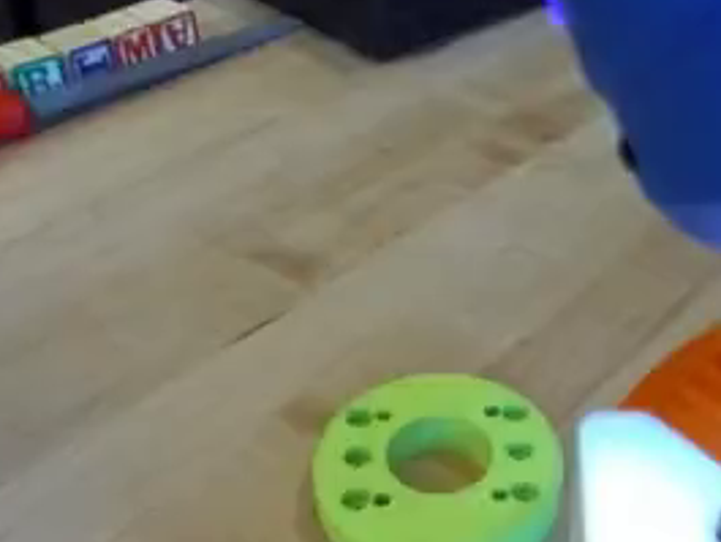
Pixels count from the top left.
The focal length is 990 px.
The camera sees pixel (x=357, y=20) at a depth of 25 in.
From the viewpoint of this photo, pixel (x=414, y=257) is 19 in away.
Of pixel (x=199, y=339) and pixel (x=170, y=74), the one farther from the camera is pixel (x=170, y=74).
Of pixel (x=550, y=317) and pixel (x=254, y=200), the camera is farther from pixel (x=254, y=200).
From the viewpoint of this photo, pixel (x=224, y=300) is 18 in away.
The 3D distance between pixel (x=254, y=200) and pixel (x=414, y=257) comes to 4 in.
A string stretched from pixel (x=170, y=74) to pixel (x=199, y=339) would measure 10 in.
